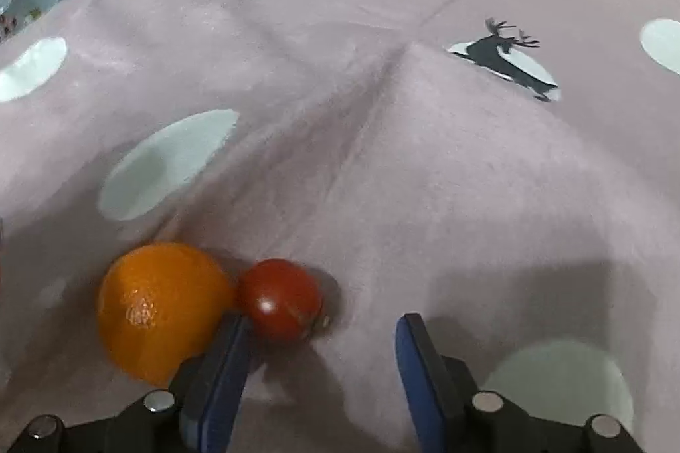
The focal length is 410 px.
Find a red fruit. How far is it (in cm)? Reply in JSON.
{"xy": [281, 298], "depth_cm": 12.5}
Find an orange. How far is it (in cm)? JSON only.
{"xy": [163, 295], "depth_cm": 10.7}
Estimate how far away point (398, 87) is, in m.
0.170
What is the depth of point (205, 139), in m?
0.155
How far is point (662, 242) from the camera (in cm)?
12.4
